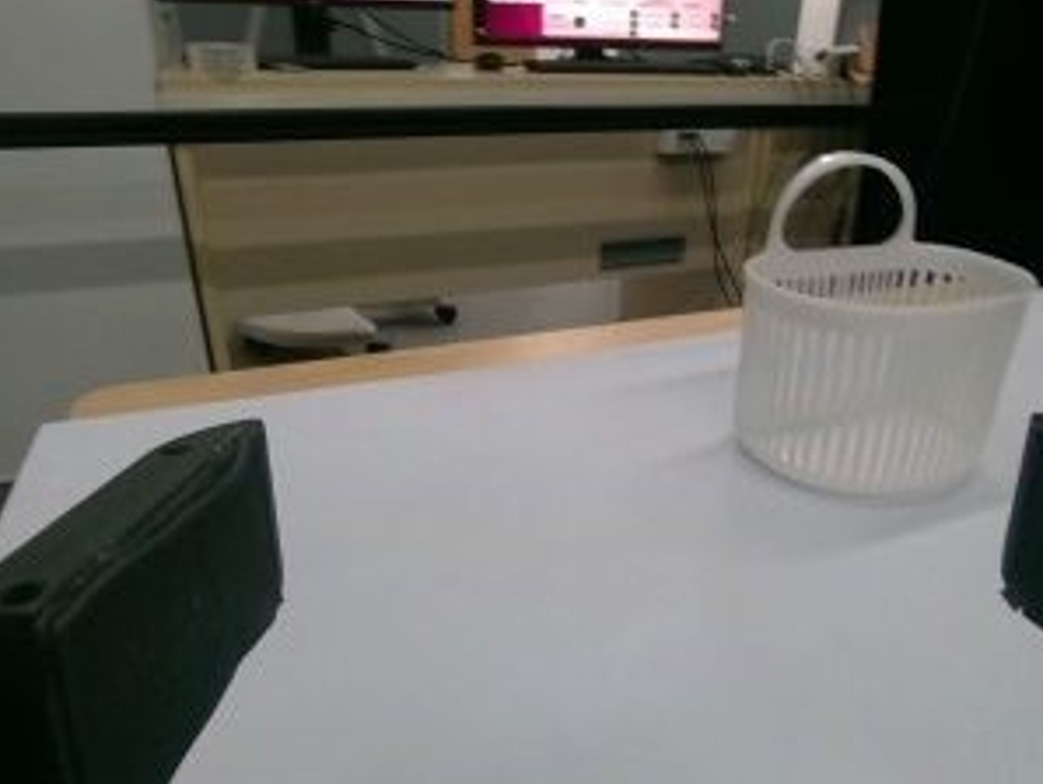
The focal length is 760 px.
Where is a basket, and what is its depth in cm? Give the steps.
Location: (883, 330)
Endpoints: (748, 291), (1001, 372)
Apparent size = sqrt((1001 - 748)^2 + (372 - 291)^2) = 266 px
Real size ≈ 11.7 cm
Depth = focal length * real size / apparent size = 760 * 11.7 / 266 = 33.4 cm
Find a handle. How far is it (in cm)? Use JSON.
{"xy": [834, 162], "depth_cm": 36.6}
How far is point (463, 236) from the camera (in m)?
1.520
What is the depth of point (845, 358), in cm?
32.0
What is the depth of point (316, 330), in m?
1.958
